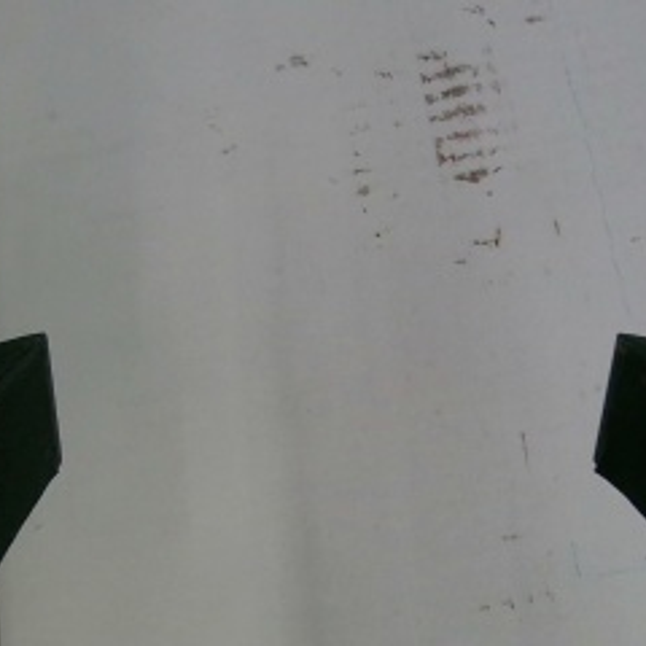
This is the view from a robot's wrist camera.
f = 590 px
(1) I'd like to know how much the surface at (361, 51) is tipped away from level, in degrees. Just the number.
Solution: 0
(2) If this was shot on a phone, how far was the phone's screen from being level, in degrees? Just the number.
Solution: 11
